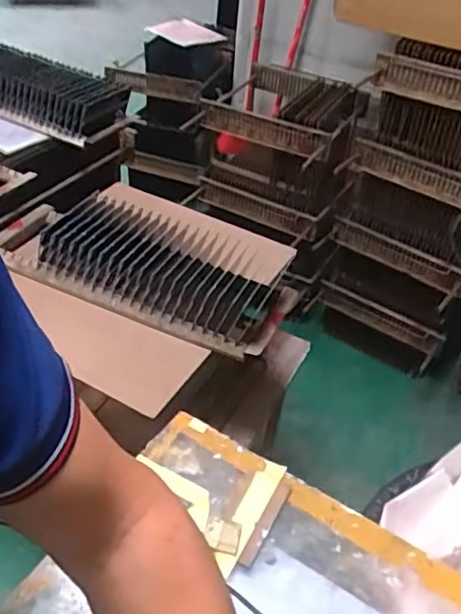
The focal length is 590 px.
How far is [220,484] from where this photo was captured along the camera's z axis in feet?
2.044

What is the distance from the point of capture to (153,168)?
8.218ft

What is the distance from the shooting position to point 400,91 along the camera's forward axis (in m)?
1.468

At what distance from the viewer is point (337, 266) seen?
6.564 feet

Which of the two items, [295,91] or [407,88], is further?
[295,91]

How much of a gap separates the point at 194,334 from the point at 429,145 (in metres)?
1.014

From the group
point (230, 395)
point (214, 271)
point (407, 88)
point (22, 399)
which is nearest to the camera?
point (22, 399)

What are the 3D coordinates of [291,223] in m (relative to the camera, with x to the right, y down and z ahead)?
(0.186, -0.257, 1.821)

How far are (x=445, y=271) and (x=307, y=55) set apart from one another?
0.852 m

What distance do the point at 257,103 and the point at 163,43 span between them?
46.5 cm

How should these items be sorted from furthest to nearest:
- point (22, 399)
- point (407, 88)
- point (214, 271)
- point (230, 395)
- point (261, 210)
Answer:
point (261, 210), point (407, 88), point (230, 395), point (214, 271), point (22, 399)

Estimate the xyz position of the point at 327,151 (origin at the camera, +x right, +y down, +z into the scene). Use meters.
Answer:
(0.266, -0.428, 1.628)

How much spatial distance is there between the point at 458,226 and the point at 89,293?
3.603 ft

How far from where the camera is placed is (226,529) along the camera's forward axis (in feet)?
1.902

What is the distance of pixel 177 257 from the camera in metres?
1.033

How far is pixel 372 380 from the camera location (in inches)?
76.16

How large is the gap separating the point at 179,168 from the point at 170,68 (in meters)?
0.390

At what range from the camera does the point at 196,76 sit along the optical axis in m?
2.171

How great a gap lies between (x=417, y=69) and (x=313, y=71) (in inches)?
20.86

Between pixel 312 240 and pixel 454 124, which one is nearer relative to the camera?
pixel 454 124

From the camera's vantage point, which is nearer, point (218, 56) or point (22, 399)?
point (22, 399)

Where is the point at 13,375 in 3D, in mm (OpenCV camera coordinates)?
(-114, 36, 308)

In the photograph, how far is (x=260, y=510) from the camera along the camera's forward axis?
60.0cm
